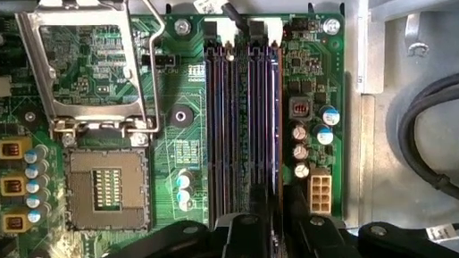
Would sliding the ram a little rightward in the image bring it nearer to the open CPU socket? no
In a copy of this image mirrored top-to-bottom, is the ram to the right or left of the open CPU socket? right
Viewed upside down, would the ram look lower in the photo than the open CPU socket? yes
